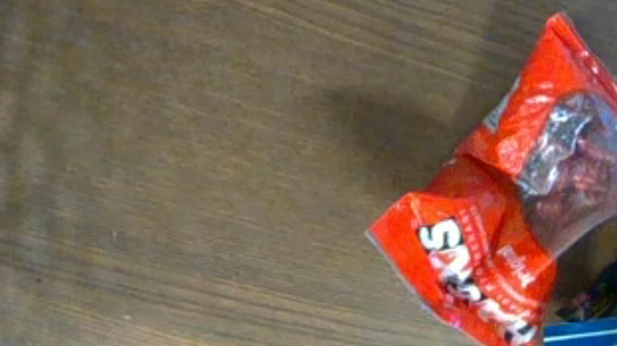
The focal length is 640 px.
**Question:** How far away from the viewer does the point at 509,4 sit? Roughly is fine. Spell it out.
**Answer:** thirteen inches

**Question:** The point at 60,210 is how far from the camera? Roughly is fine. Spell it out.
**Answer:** fourteen inches

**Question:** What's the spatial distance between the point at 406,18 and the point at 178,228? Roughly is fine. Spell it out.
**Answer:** six inches

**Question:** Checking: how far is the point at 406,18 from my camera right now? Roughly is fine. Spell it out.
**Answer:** thirteen inches

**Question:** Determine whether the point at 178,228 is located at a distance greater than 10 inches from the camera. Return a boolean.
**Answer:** true

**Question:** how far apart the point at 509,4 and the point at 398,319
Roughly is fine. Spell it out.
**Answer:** seven inches

